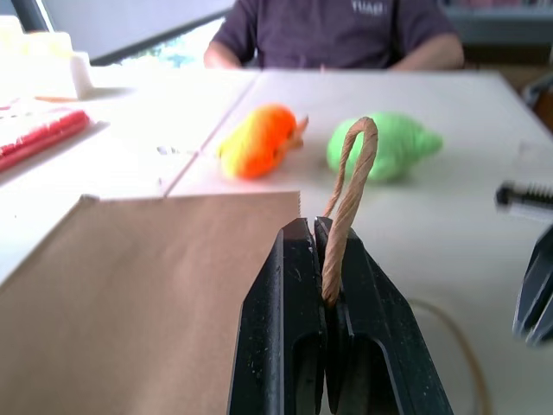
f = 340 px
True or false: from the camera, it is false that the orange plush toy is right of the green plush?
Answer: True.
From which side should air be blown at the green plush to move it away from the photo's middle, right or left?
Answer: Left.
